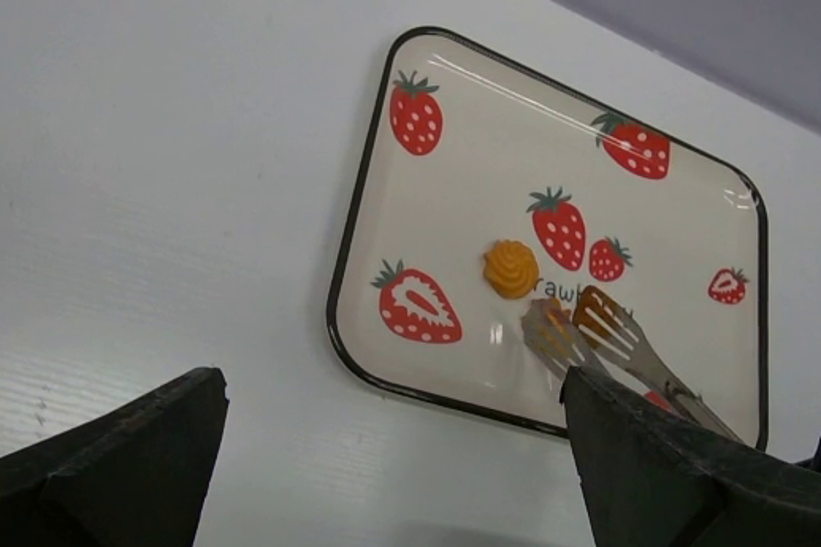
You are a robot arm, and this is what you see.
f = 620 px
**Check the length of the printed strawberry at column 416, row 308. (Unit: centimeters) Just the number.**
6.6

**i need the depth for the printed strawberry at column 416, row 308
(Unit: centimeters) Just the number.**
39.5

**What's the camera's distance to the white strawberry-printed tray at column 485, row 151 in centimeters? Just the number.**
44.6

